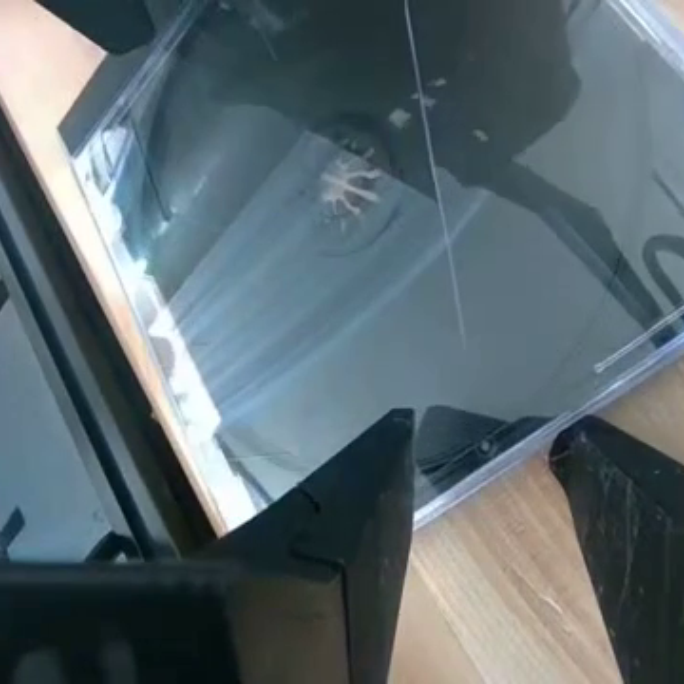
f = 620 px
I need to move sideways to line up with the case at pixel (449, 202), and the move is 0.8 cm left.
Along the gripper's pointing direction, the case lies ahead of the fingertips by 1.6 cm.
To be aimed dead at the case, I should move in my camera view up.
